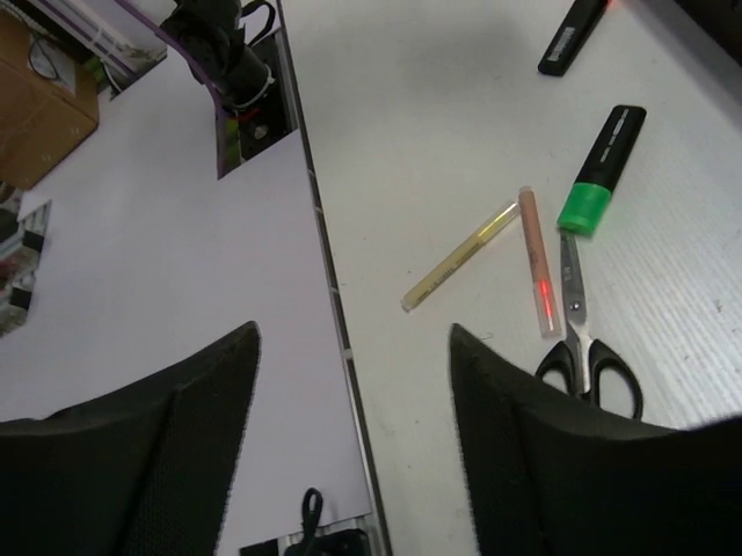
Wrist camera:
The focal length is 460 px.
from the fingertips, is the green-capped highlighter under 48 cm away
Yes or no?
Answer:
Yes.
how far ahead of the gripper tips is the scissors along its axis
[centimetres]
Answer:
6.7 cm.
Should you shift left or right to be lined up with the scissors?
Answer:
Right.
